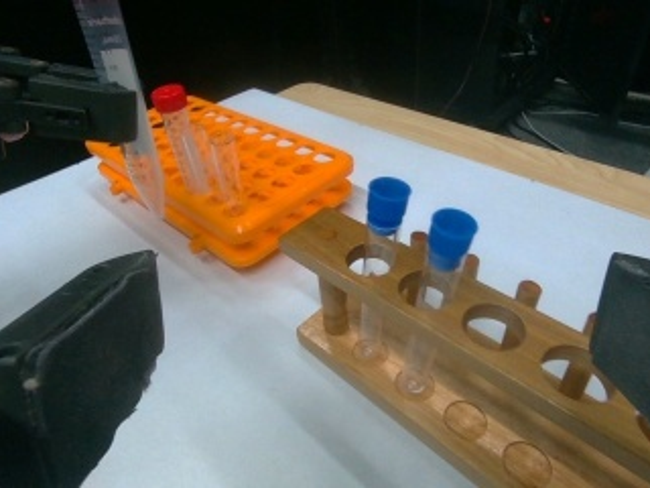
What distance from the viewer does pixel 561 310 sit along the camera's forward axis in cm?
27.0

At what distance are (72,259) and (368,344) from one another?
0.263 m

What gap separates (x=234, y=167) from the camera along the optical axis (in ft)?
0.916

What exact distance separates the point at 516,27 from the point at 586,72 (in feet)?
1.006

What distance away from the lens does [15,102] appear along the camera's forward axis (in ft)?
0.565

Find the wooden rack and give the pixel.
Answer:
(468, 367)

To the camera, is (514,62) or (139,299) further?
(514,62)

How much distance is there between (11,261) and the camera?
0.363 m

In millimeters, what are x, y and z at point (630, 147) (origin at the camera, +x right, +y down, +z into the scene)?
(1099, -347, 1561)

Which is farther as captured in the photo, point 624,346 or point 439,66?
point 439,66

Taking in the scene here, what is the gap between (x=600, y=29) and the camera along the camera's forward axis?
4.953 ft

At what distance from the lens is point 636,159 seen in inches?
58.99

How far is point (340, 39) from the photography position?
1.518 metres

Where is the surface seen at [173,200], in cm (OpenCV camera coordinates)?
(-11.2, -3.2, 32.9)

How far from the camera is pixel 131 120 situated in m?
0.191

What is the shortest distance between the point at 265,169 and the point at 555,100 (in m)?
1.946

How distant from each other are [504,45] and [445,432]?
1.647m

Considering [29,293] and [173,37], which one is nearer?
[29,293]
